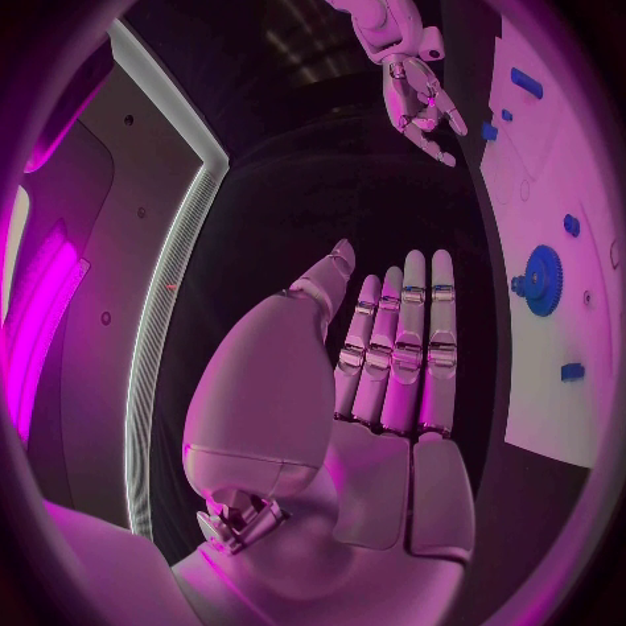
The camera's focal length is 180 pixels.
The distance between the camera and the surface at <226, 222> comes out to 98.8 cm.
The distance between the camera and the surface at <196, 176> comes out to 105.4 cm.
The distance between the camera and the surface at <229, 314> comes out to 75.2 cm.
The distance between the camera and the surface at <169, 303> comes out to 99.6 cm.
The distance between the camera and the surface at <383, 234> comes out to 54.1 cm.
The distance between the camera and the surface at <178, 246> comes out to 102.6 cm.
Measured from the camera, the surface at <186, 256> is 107.8 cm away.
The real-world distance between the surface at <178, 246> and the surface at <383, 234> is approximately 129.2 cm.
